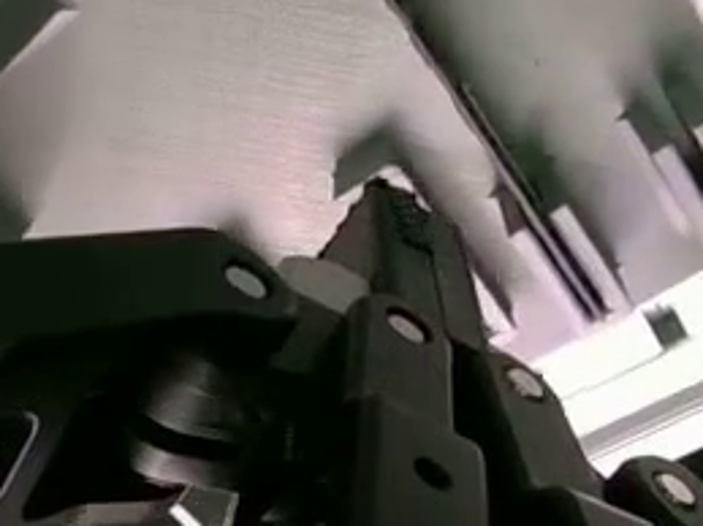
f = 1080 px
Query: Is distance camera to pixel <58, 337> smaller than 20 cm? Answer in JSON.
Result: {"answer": true}
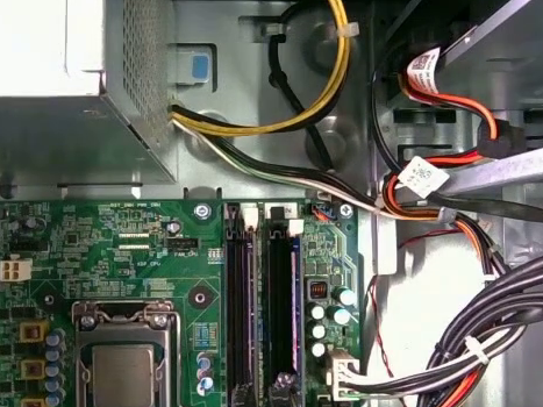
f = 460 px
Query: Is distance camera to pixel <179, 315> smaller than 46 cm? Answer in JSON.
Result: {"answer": true}
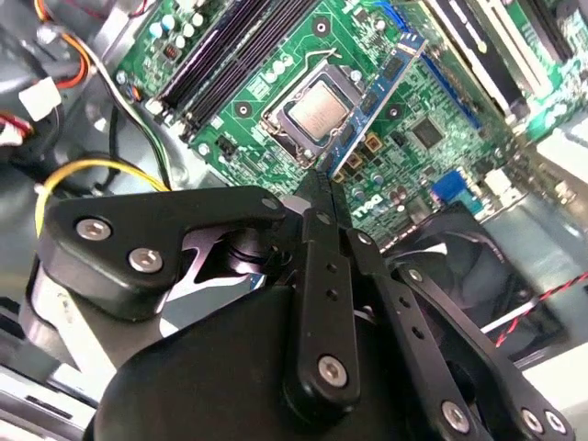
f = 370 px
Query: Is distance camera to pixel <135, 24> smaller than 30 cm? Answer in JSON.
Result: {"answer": true}
